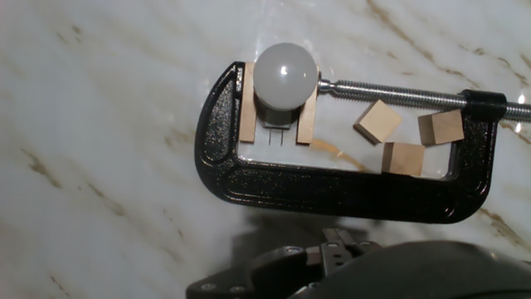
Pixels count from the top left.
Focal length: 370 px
<question>What is the direct line distance between the bulb at pixel <284, 77> and the threaded metal rod at pixel <345, 90>? (in mm) No need to be exact. Answer in JSON.</question>
<answer>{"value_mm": 112}</answer>
<question>Let's figure out how wide the bulb at pixel <284, 77> is. (in mm) No need to be exact. Answer in JSON.</question>
<answer>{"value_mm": 47}</answer>
